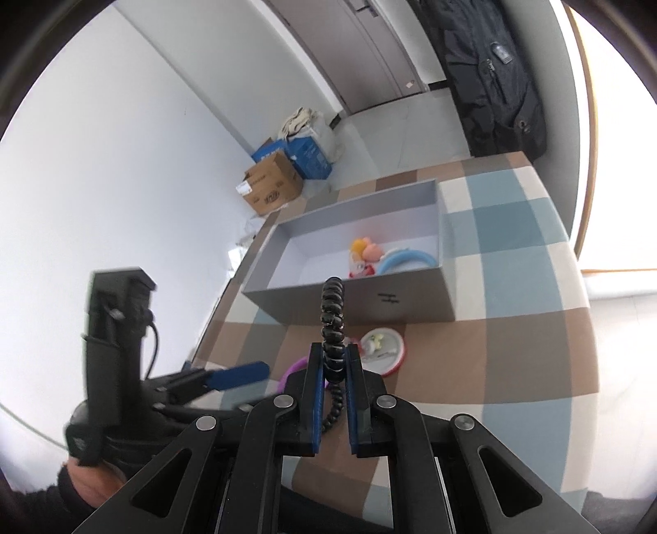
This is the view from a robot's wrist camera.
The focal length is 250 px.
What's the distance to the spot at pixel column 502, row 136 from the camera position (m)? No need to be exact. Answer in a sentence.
The range from the camera to the spot at pixel column 502, row 136 is 0.32 meters.

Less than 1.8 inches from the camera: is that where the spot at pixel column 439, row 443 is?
nope

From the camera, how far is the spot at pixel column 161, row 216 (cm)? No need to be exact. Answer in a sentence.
Looking through the camera, the spot at pixel column 161, row 216 is about 88 centimeters away.

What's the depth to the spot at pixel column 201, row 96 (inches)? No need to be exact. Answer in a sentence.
The spot at pixel column 201, row 96 is at a depth of 38 inches.

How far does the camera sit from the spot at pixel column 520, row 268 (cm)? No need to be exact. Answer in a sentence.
The spot at pixel column 520, row 268 lies at roughly 16 centimeters from the camera.

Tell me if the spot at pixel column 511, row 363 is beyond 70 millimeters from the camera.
yep

